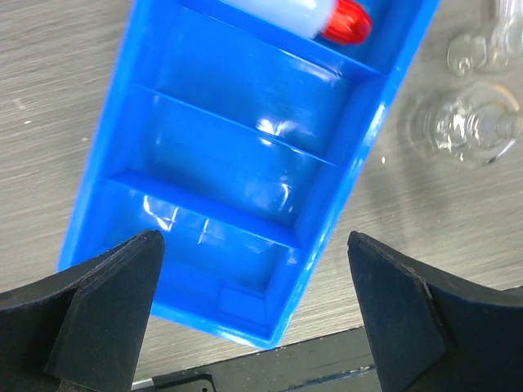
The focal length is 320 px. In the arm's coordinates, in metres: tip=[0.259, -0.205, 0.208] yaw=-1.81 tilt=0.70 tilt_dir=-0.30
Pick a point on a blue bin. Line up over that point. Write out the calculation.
Blue bin: pixel (216, 177)
Going straight down, the gripper lands at: (247, 182)
Offset right in the image ≈ -0.031 m
Offset up in the image ≈ 0.005 m
Image right, in the arm's axes = (cos(yaw), sin(yaw)) = (cos(-1.81), sin(-1.81)) = (-0.237, -0.972)
Image up, in the arm's axes = (-sin(yaw), cos(yaw)) = (0.972, -0.237)
Move = offset right × image right + offset up × image up = -0.031 × (-0.237, -0.972) + 0.005 × (0.972, -0.237) = (0.012, 0.029) m
Goal = tip + move = (0.259, -0.205) + (0.012, 0.029) = (0.271, -0.176) m
Length of the move = √(0.012² + 0.029²) = 0.031 m
Lined up before the move (within 0.02 m)? 0.031 ≥ 0.02, so no
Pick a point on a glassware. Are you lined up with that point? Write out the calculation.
Glassware: pixel (472, 126)
Going straight down, the gripper lands at: (247, 182)
Offset right in the image ≈ 0.198 m
Offset up in the image ≈ 0.057 m
Image right, in the arm's axes = (cos(yaw), sin(yaw)) = (cos(-1.81), sin(-1.81)) = (-0.237, -0.972)
Image up, in the arm's axes = (-sin(yaw), cos(yaw)) = (0.972, -0.237)
Move = offset right × image right + offset up × image up = 0.198 × (-0.237, -0.972) + 0.057 × (0.972, -0.237) = (0.008, -0.206) m
Goal = tip + move = (0.259, -0.205) + (0.008, -0.206) = (0.267, -0.411) m
Length of the move = √(0.008² + (-0.206)²) = 0.206 m
Lined up (within 0.02 m)? 0.206 ≥ 0.02, so no
